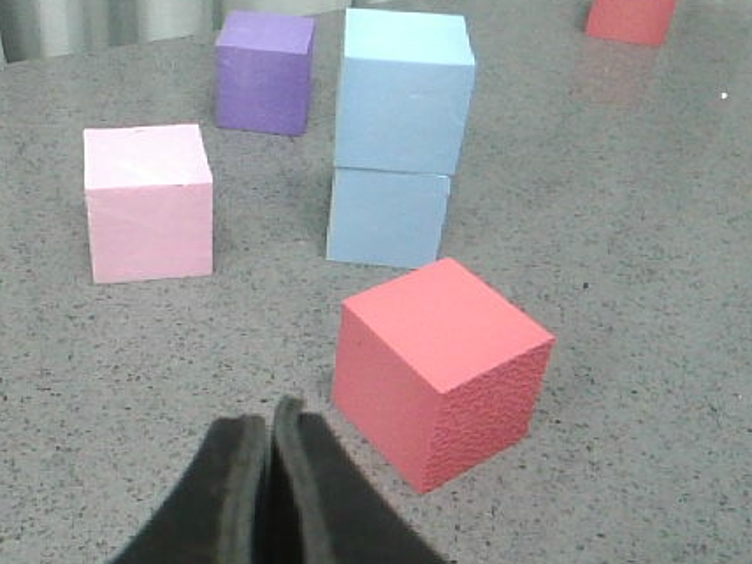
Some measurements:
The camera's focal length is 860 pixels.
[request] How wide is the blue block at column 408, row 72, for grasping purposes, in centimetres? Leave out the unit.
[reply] 6.1
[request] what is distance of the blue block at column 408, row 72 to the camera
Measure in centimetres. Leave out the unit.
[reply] 40.1
